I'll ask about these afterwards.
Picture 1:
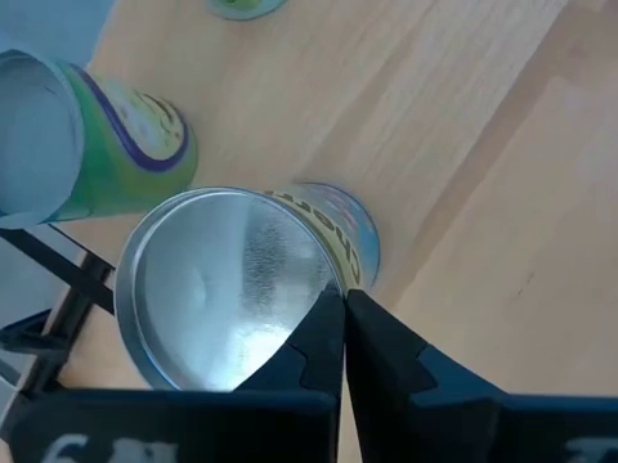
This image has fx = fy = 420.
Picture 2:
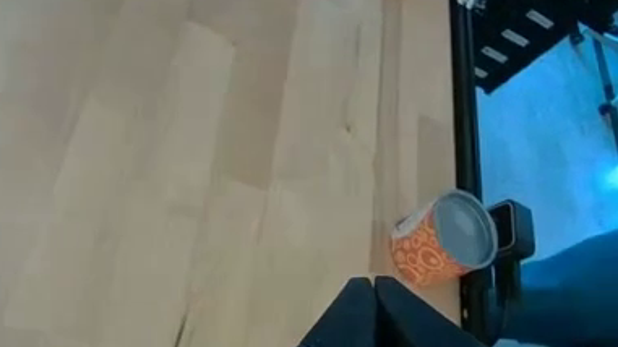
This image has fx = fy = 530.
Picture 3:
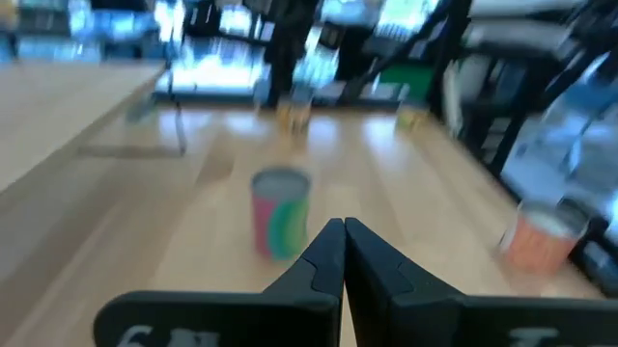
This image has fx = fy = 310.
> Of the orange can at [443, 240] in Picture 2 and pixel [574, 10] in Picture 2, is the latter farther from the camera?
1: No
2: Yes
2
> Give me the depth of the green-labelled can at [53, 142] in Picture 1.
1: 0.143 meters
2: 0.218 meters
1
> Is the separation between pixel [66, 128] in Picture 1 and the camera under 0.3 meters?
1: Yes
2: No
1
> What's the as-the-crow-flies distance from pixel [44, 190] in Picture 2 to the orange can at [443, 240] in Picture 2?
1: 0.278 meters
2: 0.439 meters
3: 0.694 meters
1
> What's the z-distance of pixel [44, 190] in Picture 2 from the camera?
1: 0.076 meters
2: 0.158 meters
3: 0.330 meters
3
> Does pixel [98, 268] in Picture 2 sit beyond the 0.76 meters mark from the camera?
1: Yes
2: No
2
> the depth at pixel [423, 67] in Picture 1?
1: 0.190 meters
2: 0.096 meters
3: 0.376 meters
1
